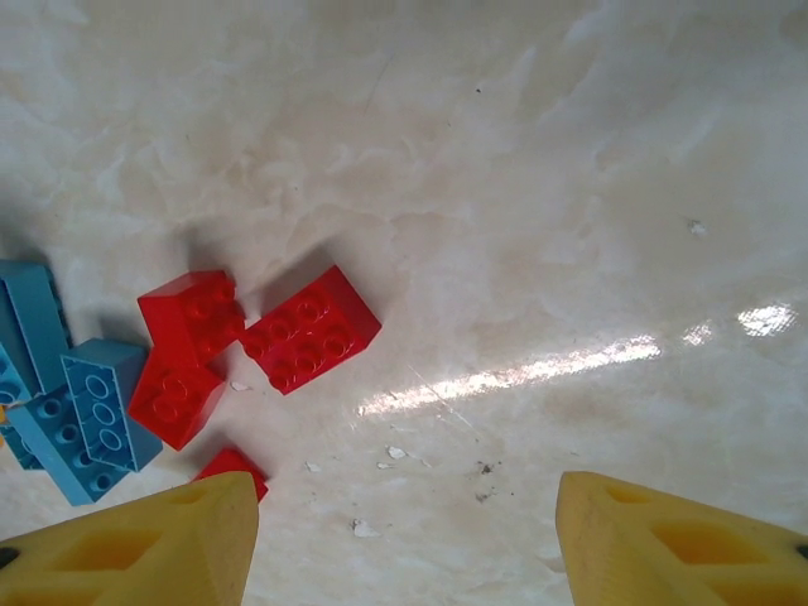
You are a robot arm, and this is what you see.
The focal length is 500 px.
Operator: Should the end effector go left or right so it's aligned with the red lego seen at [323, 325]?
Robot: Left
Operator: Along the tool's pointing axis, how far past the tip is the red lego seen at [323, 325], in mm?
Robot: 98 mm
